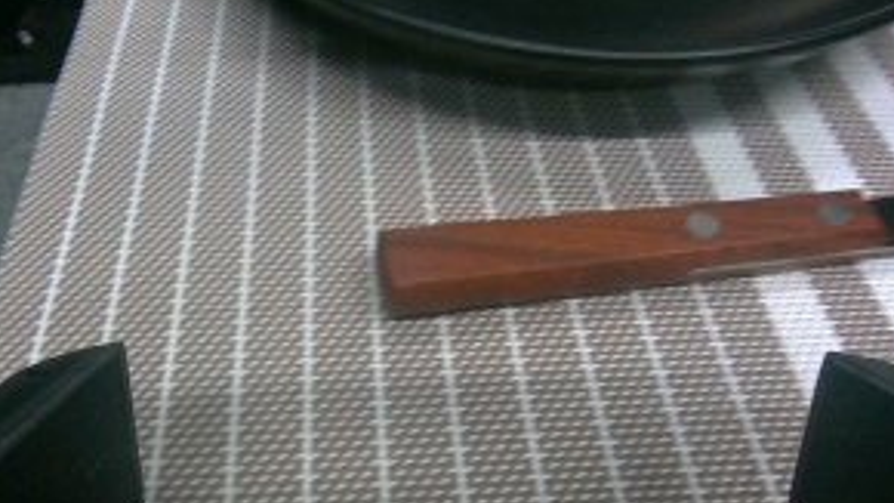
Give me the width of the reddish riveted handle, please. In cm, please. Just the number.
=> 1.4
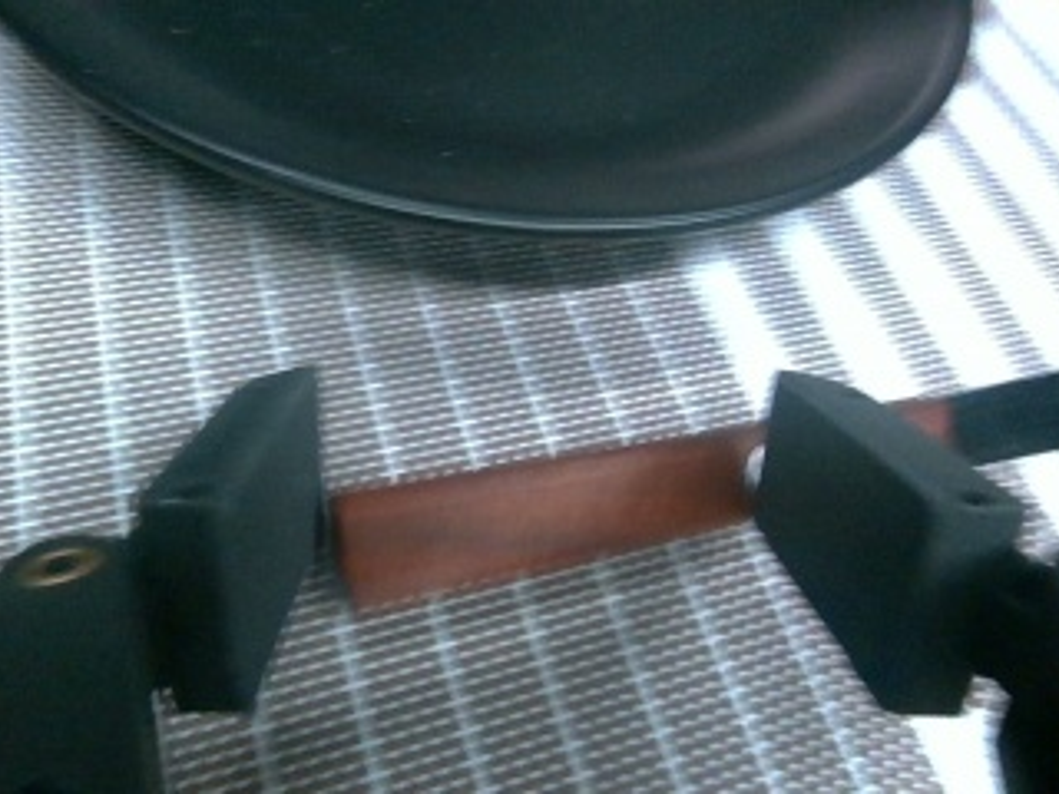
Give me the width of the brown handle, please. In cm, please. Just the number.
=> 1.5
